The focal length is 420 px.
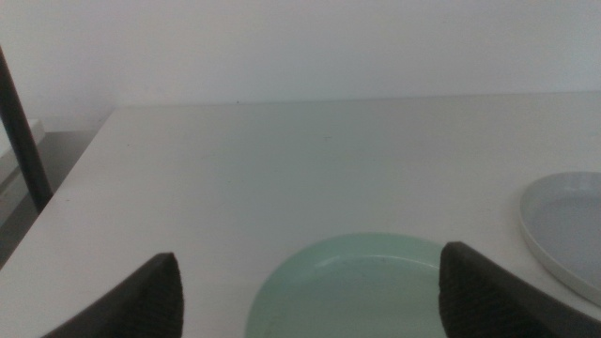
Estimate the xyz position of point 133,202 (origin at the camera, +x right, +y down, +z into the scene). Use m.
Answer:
(-0.161, 0.032, 0.414)

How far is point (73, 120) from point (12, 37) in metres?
0.130

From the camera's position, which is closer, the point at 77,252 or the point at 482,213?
the point at 77,252

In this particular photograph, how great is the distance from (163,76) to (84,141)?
166 millimetres

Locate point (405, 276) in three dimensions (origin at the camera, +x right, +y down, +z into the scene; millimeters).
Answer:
(79, 81, 320)

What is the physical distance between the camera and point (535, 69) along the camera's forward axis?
60.9 cm

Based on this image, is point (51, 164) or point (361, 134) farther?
point (51, 164)

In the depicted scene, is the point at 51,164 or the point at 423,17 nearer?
the point at 423,17

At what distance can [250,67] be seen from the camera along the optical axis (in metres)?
0.589

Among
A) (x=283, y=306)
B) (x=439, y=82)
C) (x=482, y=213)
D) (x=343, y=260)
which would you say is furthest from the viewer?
(x=439, y=82)

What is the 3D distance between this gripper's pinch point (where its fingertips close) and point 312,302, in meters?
0.191

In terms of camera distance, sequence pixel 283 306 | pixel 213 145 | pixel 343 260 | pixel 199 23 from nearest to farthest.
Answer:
pixel 283 306 < pixel 343 260 < pixel 213 145 < pixel 199 23

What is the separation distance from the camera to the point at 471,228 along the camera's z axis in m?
0.370

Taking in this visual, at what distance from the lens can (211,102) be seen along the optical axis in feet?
2.012

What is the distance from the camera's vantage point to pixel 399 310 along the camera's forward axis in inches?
11.61

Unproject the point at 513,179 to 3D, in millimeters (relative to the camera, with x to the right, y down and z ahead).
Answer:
(217, 11, 435)

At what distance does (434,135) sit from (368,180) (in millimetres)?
137

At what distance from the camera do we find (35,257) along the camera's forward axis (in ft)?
1.151

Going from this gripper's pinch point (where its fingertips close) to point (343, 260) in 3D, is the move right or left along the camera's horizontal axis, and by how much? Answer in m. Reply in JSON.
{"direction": "right", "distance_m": 0.029}

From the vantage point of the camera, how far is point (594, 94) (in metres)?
0.626

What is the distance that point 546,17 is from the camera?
573 millimetres

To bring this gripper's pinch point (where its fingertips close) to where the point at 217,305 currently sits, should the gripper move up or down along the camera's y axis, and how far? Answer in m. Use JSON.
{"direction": "down", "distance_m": 0.065}

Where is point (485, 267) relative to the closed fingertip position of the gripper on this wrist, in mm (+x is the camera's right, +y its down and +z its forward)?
(39, -8, -21)

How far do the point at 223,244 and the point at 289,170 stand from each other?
0.421ft

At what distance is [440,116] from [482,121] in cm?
5.1

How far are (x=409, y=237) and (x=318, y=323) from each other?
103mm

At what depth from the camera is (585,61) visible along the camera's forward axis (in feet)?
1.986
